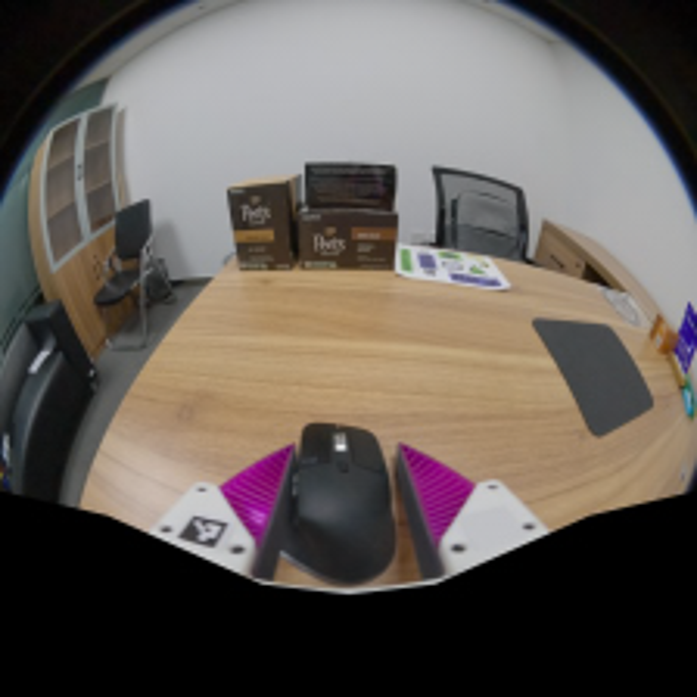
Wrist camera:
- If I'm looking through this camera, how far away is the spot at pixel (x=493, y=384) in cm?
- ~25.1 cm
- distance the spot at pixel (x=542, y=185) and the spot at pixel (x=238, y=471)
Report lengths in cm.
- ~196.6 cm
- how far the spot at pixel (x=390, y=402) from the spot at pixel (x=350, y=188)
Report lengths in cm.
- ~29.7 cm
